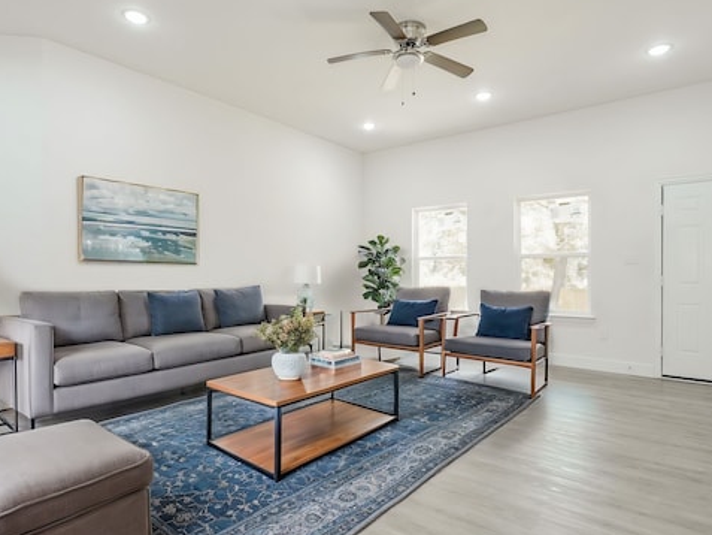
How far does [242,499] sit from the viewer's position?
2.07m

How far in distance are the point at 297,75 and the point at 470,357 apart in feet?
10.4

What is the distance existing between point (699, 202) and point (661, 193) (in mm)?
328

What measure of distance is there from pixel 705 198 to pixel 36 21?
6090mm

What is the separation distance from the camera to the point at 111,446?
1.61 m

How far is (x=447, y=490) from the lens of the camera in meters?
2.20

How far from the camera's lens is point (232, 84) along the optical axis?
4410 mm

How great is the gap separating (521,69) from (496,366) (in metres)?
3.07

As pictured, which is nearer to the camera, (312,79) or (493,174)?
(312,79)

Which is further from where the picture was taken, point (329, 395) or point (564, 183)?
point (564, 183)

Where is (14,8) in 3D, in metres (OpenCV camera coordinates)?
(-2.44, -1.85, 3.10)

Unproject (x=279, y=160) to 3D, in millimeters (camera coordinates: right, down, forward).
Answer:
(-987, -1376, 5608)

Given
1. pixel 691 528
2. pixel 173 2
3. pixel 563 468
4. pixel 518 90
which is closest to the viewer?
pixel 691 528

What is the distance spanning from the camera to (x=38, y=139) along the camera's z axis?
11.7 ft

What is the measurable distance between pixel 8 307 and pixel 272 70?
301cm

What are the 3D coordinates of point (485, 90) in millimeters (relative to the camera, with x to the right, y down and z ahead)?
(1336, -1820, 4503)

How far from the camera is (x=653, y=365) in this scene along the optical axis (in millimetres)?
4548

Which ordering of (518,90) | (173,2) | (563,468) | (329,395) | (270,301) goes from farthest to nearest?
(270,301) → (518,90) → (329,395) → (173,2) → (563,468)

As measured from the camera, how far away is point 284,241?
5.65 metres

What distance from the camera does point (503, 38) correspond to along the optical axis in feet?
11.5

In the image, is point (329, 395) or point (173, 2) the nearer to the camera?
point (173, 2)

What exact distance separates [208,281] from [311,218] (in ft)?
6.10

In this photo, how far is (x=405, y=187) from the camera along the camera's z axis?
6.52 metres
